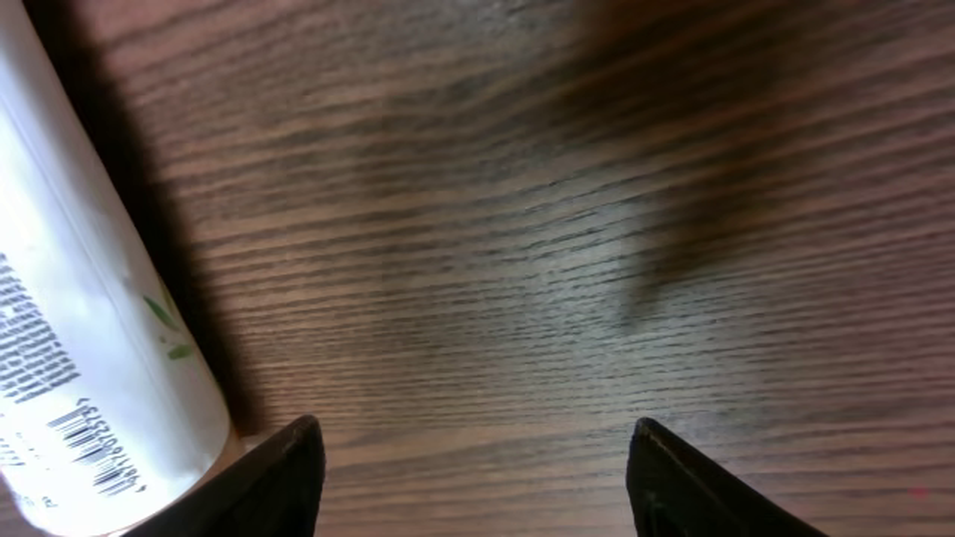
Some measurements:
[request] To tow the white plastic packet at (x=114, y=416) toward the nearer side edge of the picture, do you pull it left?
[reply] Yes.
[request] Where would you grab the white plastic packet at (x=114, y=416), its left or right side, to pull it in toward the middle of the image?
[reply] Right.
